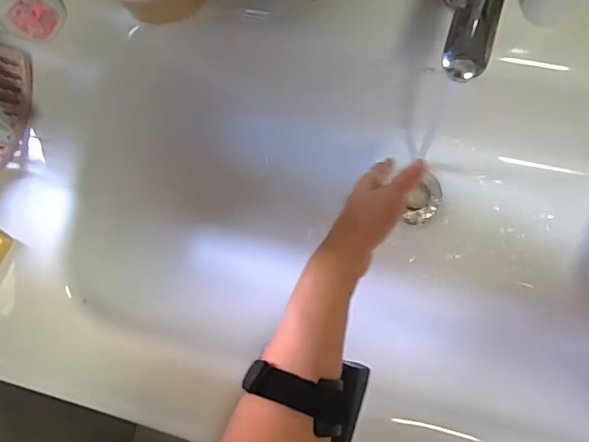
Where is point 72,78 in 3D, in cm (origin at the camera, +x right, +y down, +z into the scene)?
(-21.5, -14.0, 47.1)

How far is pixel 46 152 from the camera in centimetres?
47.7

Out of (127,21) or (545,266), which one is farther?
(545,266)

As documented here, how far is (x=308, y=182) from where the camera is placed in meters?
0.564

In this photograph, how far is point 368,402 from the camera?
1.569 ft

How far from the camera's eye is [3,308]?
0.474 m

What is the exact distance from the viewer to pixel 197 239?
0.539 m

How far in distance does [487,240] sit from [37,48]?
502 millimetres

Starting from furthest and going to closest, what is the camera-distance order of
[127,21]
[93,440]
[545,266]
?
[93,440], [545,266], [127,21]

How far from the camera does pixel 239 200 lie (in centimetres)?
55.4

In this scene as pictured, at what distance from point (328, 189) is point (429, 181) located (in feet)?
0.379

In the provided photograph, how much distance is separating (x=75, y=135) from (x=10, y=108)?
0.200 ft

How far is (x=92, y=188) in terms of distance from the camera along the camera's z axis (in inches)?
18.95

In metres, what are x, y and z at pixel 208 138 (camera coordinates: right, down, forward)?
(-0.092, -0.091, 0.522)

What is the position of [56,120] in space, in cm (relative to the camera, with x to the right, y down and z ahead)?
(-23.1, -10.0, 47.6)

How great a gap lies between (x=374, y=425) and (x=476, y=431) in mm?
99

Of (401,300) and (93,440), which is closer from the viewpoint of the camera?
(401,300)

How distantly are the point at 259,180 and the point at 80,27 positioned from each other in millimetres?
236

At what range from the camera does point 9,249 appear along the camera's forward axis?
1.555 ft

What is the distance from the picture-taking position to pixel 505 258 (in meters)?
0.521

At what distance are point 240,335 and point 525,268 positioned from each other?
312mm

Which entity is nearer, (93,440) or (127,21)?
(127,21)

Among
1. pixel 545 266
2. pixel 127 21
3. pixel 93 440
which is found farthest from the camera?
pixel 93 440
